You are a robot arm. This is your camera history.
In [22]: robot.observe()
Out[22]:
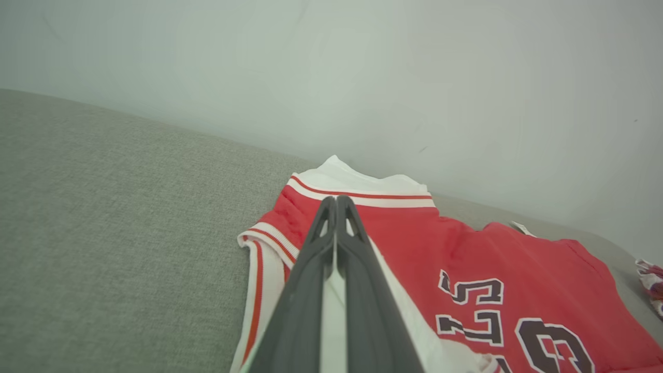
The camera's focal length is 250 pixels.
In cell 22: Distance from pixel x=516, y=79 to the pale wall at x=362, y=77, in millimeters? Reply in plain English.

Best guess: 251 mm.

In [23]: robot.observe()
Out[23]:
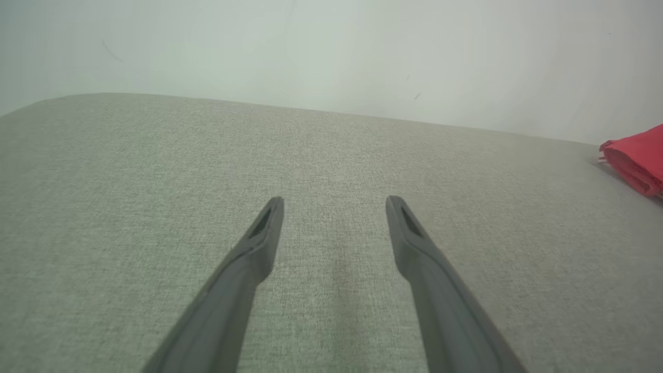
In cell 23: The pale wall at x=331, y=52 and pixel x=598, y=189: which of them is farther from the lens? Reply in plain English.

That would be the pale wall at x=331, y=52.

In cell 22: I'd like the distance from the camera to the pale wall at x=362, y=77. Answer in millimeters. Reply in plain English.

About 379 mm from the camera.

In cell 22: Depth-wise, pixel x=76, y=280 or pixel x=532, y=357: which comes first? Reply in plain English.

Pixel x=76, y=280, by the look of it.

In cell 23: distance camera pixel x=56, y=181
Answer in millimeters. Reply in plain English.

The camera is 177 mm from pixel x=56, y=181.

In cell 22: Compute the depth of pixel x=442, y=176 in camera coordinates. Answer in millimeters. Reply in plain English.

510 mm from the camera.

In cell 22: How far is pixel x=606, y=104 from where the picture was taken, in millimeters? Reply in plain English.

The camera is 430 mm from pixel x=606, y=104.

